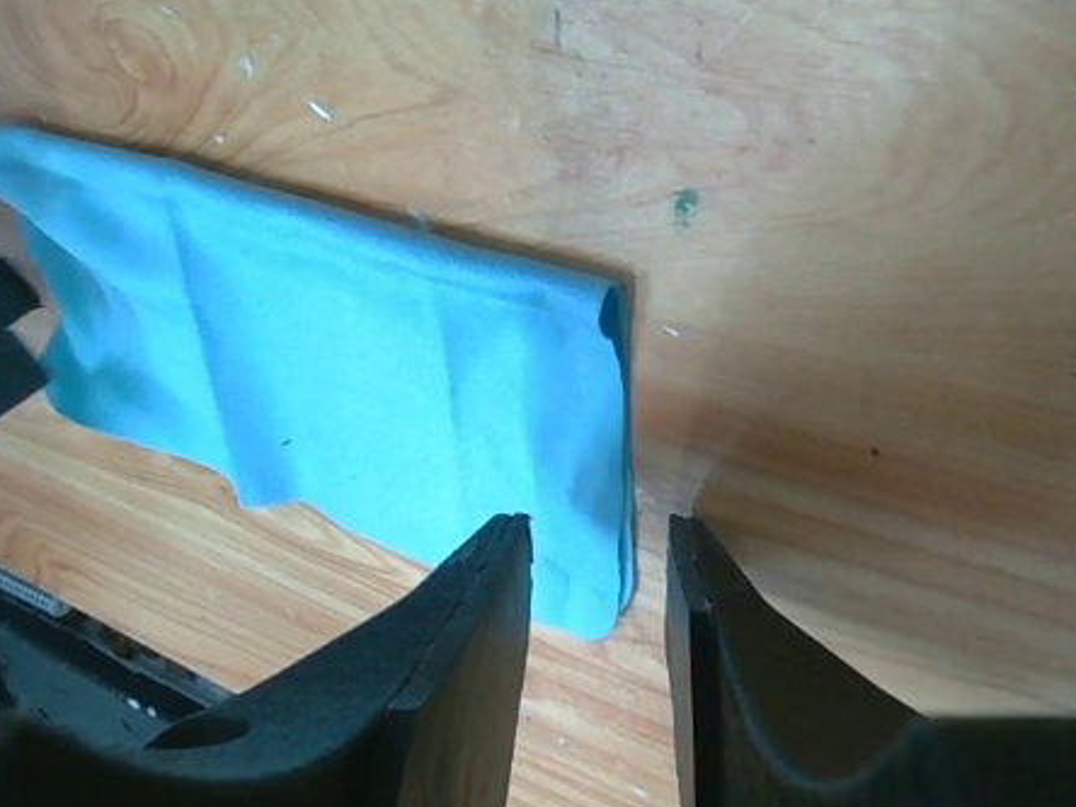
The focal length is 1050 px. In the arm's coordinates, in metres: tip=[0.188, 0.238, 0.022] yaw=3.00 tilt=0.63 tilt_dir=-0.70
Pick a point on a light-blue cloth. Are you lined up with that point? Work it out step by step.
Light-blue cloth: pixel (371, 364)
Going straight down, the gripper lands at: (621, 520)
Offset right in the image ≈ -0.045 m
Offset up in the image ≈ 0.014 m
Image right, in the arm's axes = (cos(yaw), sin(yaw)) = (cos(3.00), sin(3.00)) = (-0.990, 0.141)
Image up, in the arm's axes = (-sin(yaw), cos(yaw)) = (-0.141, -0.990)
Move = offset right × image right + offset up × image up = -0.045 × (-0.990, 0.141) + 0.014 × (-0.141, -0.990) = (0.043, -0.020) m
Goal = tip + move = (0.188, 0.238) + (0.043, -0.020) = (0.231, 0.218) m
Distance to move = √(0.043² + (-0.020)²) = 0.047 m
Lined up (within 0.02 m)? 0.047 ≥ 0.02, so no
